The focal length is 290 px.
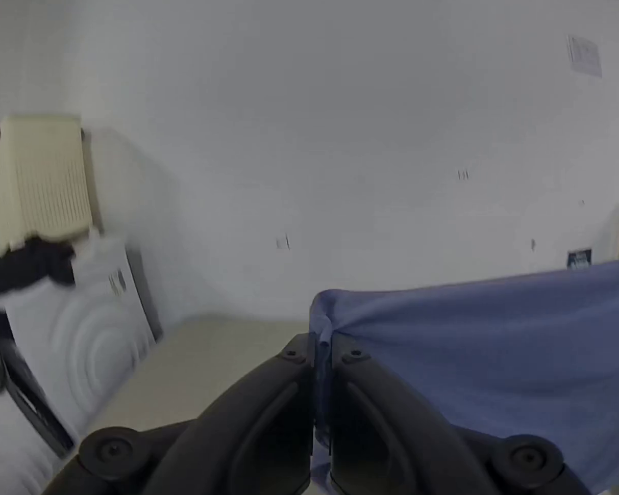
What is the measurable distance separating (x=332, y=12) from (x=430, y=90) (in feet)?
1.385

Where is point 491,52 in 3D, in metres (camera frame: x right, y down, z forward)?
(0.632, -0.668, 0.715)

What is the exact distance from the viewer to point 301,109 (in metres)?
0.864

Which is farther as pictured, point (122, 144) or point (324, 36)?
point (122, 144)

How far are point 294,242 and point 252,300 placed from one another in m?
0.298

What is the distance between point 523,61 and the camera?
0.703 metres

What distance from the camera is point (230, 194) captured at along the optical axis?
3.229 ft

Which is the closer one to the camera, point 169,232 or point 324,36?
point 324,36

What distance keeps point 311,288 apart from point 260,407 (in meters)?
1.008

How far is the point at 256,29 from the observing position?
2.543 feet

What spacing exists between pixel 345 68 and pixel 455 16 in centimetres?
45.3

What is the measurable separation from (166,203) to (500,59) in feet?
4.439

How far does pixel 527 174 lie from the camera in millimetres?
849

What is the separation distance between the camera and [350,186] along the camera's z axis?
0.934 m

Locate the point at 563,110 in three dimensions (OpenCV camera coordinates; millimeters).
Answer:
(985, -508, 740)

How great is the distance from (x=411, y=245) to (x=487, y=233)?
0.303 meters

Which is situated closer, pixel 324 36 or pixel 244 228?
pixel 324 36

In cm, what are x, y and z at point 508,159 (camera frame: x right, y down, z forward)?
(71.2, -30.3, 84.2)

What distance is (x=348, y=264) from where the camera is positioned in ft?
3.365

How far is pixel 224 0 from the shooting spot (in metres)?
0.737

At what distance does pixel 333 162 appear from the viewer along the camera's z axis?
0.913m
